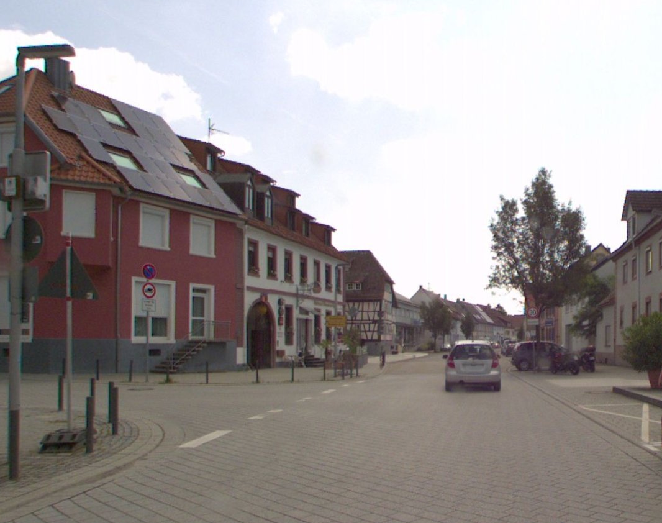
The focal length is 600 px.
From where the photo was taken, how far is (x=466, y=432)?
9.45m

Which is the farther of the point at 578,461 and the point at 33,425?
the point at 33,425

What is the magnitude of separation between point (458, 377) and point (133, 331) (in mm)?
16352

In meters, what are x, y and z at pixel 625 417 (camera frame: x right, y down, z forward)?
(5.36, 2.78, 9.94)

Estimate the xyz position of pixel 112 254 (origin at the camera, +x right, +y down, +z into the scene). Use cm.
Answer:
(-850, -7, 2839)

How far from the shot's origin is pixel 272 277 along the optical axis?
3733 cm

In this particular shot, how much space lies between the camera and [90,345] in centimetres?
2770

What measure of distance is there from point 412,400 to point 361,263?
59897 millimetres

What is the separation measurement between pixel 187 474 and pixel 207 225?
25.5m

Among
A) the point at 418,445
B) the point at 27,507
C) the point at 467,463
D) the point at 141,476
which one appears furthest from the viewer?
the point at 418,445

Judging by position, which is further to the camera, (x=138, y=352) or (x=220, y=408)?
(x=138, y=352)

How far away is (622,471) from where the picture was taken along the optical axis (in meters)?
6.04

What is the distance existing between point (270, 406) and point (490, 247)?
19331 millimetres

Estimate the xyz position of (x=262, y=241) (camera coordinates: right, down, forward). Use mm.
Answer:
(-3389, -985, 36592)

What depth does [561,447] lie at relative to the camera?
766 cm

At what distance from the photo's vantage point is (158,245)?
30.3 meters

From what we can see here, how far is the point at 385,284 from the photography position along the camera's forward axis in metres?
72.4

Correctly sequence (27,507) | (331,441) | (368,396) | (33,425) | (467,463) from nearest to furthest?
(27,507) → (467,463) → (331,441) → (33,425) → (368,396)

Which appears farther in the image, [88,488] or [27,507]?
[88,488]

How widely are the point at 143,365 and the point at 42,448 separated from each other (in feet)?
65.8

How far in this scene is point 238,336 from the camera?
33008 millimetres

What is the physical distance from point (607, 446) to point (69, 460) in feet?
23.0

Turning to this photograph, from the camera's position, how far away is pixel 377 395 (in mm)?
16632
